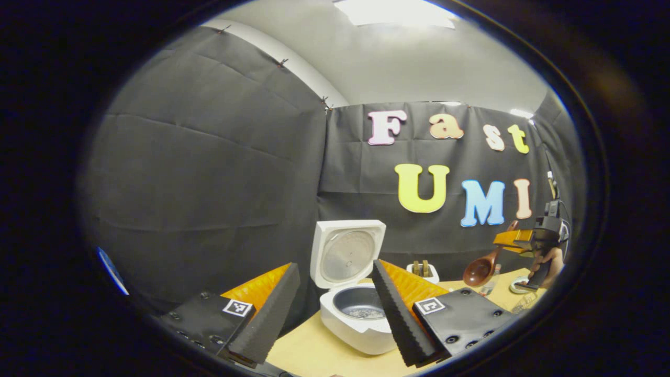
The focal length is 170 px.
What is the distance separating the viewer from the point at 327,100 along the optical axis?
1424mm

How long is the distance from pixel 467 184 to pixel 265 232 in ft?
4.057

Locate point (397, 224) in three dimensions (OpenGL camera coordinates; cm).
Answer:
(37.1, -23.2, -94.7)

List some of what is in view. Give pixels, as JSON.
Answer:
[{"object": "white rice cooker", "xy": [349, 319]}, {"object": "wooden spoon", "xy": [479, 269]}]

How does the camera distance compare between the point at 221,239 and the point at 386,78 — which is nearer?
the point at 221,239

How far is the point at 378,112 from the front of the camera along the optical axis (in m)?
1.183

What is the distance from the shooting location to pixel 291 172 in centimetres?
97.3

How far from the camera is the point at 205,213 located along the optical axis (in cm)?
50.8

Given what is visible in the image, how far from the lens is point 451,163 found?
2.922 ft

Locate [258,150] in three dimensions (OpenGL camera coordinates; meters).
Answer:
(-0.389, 0.232, -0.753)

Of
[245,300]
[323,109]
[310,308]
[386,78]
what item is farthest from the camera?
[386,78]

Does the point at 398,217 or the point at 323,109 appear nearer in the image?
the point at 398,217

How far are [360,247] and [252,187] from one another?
577 millimetres

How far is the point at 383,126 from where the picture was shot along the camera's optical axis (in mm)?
1139

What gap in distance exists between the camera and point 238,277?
60.0 centimetres

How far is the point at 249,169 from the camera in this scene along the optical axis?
2.341 ft

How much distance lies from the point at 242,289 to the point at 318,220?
1.065 metres

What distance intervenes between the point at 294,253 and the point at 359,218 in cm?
48.2
